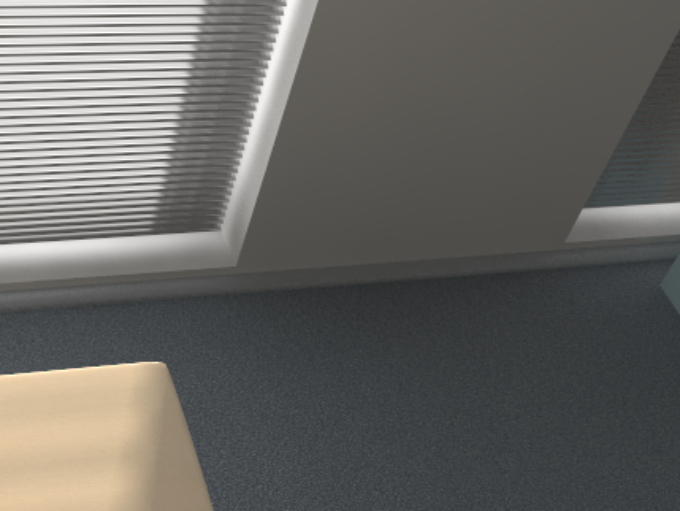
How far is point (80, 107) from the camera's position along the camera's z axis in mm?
2540

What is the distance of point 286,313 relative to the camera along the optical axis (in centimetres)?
294

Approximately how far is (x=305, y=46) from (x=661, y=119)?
39.1 inches

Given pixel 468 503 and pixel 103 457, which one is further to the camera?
pixel 468 503

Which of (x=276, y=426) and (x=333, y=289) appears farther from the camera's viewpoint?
(x=333, y=289)

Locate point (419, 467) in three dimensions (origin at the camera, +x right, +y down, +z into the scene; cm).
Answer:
(15, 41, 274)

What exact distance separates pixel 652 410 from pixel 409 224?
64 centimetres

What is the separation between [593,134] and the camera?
3021mm

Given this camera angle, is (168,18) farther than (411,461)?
No

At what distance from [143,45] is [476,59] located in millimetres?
647

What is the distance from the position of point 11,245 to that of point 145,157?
0.34 metres

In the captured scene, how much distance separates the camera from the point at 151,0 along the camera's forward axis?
96.1 inches

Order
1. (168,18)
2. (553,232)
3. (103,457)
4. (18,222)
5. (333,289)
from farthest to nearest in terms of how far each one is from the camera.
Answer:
(553,232) → (333,289) → (18,222) → (168,18) → (103,457)

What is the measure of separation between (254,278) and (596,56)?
0.81 meters

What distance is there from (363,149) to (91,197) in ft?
1.79

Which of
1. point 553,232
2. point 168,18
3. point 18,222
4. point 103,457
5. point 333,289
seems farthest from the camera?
point 553,232

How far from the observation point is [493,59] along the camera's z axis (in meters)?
2.75

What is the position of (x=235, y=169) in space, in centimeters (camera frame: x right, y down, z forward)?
(-21, -17, 281)

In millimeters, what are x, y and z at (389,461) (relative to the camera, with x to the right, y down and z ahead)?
(94, 397, 2728)

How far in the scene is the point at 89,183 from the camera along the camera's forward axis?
2.69 metres

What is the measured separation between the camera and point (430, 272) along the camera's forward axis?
3.13 m

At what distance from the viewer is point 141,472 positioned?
64.4 inches

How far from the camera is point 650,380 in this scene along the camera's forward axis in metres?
3.09
